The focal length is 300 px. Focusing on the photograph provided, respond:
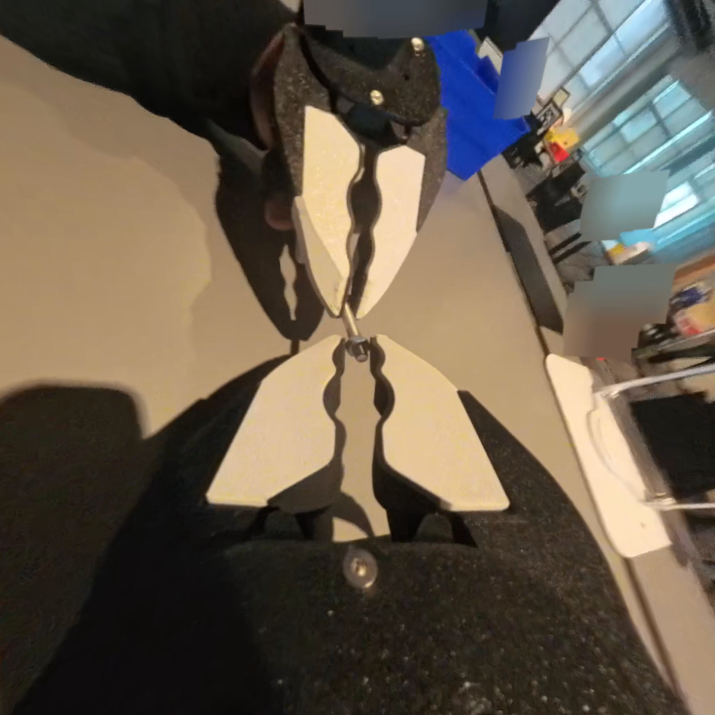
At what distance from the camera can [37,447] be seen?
113 millimetres

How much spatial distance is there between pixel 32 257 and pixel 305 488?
0.555 feet

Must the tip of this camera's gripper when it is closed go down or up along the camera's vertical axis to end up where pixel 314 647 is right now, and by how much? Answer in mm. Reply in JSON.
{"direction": "down", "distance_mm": 50}

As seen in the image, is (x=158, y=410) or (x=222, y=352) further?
(x=222, y=352)

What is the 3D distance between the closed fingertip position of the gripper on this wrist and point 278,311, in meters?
0.08

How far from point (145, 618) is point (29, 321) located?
147 mm

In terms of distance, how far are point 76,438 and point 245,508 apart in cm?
10.7

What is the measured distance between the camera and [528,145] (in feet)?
12.94

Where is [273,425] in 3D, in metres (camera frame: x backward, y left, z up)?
(-0.079, 0.022, -0.018)

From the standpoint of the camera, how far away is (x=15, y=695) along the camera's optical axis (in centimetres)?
9.0

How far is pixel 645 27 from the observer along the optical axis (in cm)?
470.7

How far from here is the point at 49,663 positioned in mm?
95

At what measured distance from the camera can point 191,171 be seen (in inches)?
8.03

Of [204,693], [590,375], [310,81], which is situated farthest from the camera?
[590,375]

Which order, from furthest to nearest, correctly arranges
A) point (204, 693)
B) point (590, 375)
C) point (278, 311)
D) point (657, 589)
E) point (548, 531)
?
point (590, 375) > point (657, 589) > point (278, 311) > point (548, 531) > point (204, 693)

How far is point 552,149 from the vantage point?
427.9 cm

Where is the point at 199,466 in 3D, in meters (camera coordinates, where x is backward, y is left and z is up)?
(-0.068, 0.036, -0.025)

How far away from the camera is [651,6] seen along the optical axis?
15.053 ft

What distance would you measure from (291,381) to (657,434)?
9.208ft

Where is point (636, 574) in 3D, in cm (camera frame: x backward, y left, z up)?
(-29.8, -27.7, -21.6)

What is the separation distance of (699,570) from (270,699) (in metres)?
2.32

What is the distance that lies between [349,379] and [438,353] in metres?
0.10

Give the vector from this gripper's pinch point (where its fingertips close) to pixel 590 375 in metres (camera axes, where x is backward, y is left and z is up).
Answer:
(-0.302, -0.346, -0.037)

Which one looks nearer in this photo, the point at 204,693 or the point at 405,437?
the point at 204,693

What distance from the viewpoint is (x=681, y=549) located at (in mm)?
377

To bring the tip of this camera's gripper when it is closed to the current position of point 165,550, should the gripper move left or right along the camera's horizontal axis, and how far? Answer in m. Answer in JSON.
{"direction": "left", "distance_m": 0.034}

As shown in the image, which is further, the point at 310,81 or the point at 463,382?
the point at 463,382
